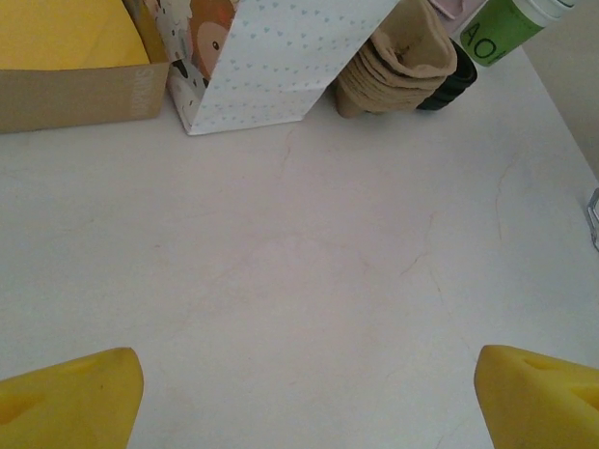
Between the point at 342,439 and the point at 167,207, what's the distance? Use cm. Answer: Around 20.2 cm, point to point.
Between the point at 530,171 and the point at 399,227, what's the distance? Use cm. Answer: Around 28.0 cm, point to point.
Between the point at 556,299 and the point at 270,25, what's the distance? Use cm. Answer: Around 42.7 cm, point to point.
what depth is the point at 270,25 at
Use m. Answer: Maybe 0.221 m.
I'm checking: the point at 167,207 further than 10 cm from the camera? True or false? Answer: true
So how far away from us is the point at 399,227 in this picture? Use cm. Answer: Looks like 36.2 cm.
